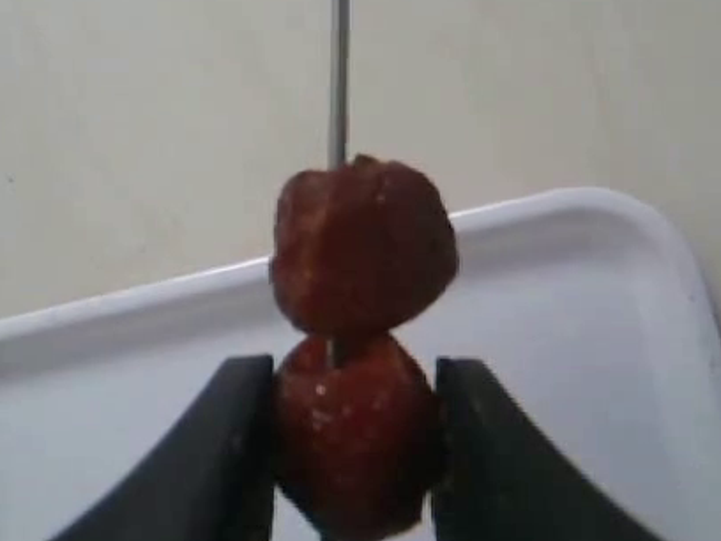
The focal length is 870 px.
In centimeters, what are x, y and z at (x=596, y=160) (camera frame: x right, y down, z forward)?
(6.7, -3.1, 24.5)

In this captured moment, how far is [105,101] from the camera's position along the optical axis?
26.5 centimetres

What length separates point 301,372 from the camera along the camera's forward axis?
4.31 inches

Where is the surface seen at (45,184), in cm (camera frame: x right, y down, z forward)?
(-9.8, -2.7, 26.9)

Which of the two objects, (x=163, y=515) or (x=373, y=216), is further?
(x=373, y=216)

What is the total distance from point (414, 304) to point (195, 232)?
0.161 meters

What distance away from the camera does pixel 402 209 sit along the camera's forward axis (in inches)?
4.36

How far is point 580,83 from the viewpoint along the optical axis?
24.5 cm

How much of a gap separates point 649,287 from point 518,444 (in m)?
0.163

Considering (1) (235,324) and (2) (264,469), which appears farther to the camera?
(1) (235,324)

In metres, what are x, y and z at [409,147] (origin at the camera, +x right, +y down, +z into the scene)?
(0.014, -0.036, 0.252)

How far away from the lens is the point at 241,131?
10.21 inches

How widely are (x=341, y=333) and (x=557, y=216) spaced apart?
0.151 m

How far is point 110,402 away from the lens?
26.8 cm

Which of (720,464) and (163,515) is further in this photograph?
(720,464)

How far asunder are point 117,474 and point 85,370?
1.28 inches

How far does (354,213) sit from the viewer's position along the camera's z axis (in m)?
0.108

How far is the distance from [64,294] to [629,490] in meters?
0.174

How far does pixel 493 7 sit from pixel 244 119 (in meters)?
0.081

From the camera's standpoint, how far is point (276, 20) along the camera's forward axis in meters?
0.257

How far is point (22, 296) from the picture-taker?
27.1 centimetres

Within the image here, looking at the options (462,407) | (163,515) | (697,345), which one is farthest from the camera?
(697,345)

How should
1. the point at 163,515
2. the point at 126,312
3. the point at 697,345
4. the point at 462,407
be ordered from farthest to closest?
1. the point at 126,312
2. the point at 697,345
3. the point at 462,407
4. the point at 163,515
